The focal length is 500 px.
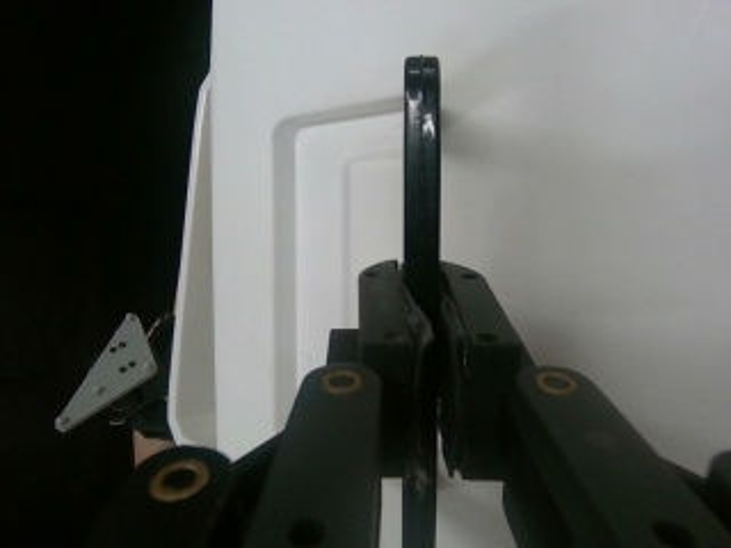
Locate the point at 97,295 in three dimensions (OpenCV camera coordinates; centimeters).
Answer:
(-60.8, 4.9, 113.2)

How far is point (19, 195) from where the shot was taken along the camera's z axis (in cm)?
99.4

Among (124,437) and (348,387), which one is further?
(124,437)

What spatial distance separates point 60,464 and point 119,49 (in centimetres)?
92.3

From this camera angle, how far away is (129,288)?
1184mm

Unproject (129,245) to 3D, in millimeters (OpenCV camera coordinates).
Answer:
(-552, -67, 1168)

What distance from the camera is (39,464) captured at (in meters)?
1.080

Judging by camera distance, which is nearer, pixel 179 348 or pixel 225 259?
pixel 225 259

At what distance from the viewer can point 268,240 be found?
166 millimetres

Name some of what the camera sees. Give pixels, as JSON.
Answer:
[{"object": "thin black handle", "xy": [419, 172]}]

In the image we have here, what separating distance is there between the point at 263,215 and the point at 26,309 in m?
1.089

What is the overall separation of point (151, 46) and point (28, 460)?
933 mm

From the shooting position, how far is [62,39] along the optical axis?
3.254ft

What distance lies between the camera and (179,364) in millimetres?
314

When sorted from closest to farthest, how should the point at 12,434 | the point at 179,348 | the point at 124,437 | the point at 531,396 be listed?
the point at 531,396 < the point at 179,348 < the point at 12,434 < the point at 124,437

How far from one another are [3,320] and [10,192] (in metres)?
0.255

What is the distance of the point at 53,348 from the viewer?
107.5 cm

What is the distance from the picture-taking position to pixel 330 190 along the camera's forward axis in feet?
0.507
